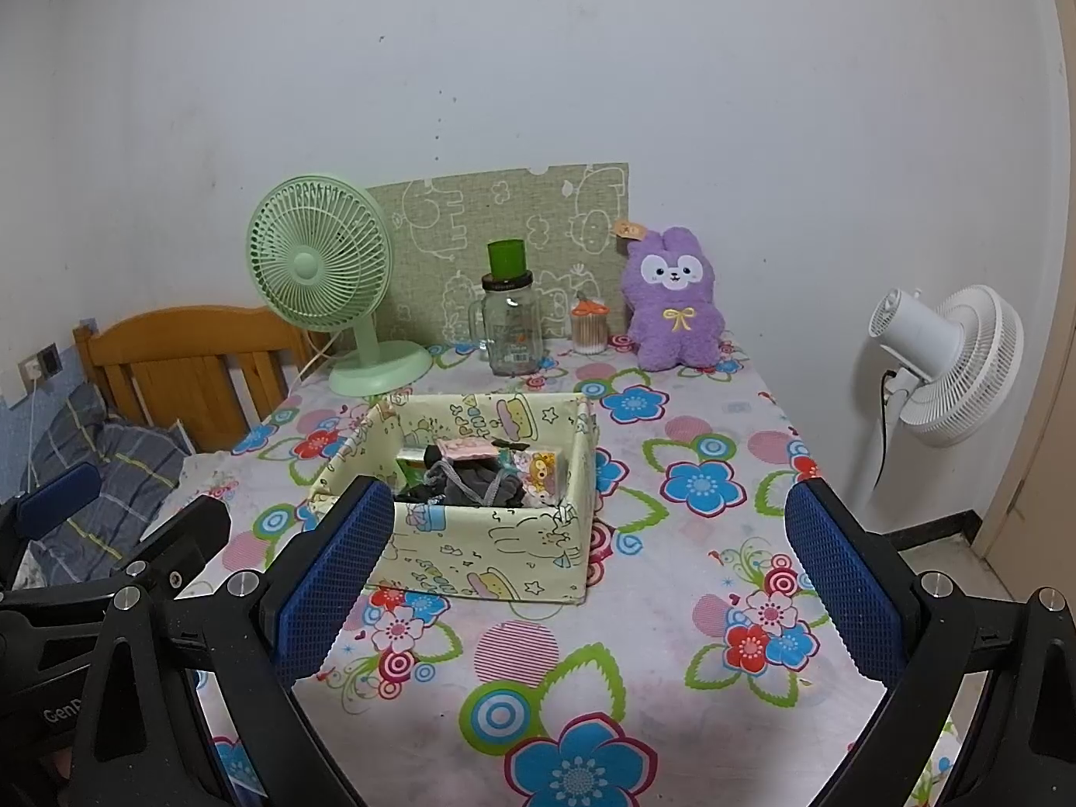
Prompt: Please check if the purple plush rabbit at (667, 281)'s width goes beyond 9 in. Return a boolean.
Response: False

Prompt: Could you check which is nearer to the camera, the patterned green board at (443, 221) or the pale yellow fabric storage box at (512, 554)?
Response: The pale yellow fabric storage box.

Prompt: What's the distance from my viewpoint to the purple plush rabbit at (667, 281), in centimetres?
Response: 66.8 cm.

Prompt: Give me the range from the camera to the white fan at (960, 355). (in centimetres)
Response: 59.2 cm.

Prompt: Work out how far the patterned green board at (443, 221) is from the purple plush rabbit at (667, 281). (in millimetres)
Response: 372 mm.

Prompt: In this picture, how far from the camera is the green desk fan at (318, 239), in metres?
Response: 0.515 m.

